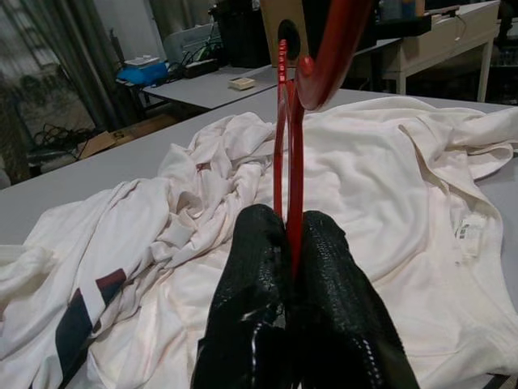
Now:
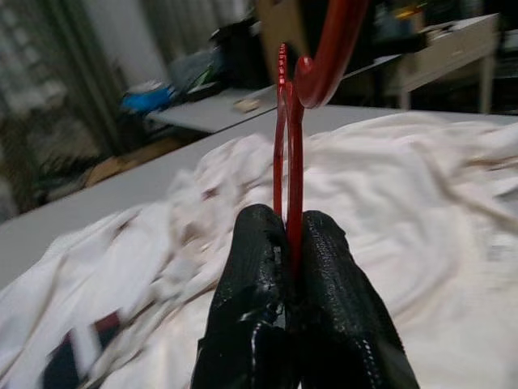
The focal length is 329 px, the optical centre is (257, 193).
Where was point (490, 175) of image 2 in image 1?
[471, 160]
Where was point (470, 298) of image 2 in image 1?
[437, 270]
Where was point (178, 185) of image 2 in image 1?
[172, 158]
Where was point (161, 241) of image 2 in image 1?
[154, 210]
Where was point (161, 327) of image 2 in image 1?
[152, 289]
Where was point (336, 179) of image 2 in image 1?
[324, 158]
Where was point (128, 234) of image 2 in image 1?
[122, 203]
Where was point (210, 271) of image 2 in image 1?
[203, 239]
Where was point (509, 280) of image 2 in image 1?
[474, 255]
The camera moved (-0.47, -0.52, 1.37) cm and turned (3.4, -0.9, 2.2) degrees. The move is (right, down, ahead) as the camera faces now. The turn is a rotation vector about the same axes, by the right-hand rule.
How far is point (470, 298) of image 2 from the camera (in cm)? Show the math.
In image 1: (437, 270)
Lens distortion: small
Without the rotation = (437, 270) rotated by (-3.4, 0.9, -2.2) degrees = (450, 284)
Parallax in x = 450 - 470 = -20 px
Pixels from centre = 450 - 257 = 193 px
Depth = (focal length * move right - pixels from centre * move ahead) / parallax = (329 * (-0.47) - 193 * 1.37) / (-20) = (-154.63 - 264.41) / (-20) = -419.04 / (-20) = 21.0 cm
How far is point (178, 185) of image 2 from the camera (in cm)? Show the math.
In image 1: (172, 158)
Lens distortion: small
Without the rotation = (172, 158) rotated by (-3.4, 0.9, -2.2) degrees = (177, 181)
Parallax in y = 181 - 185 = -4 px, too small to triangulate
Depth ~ 43.8 cm
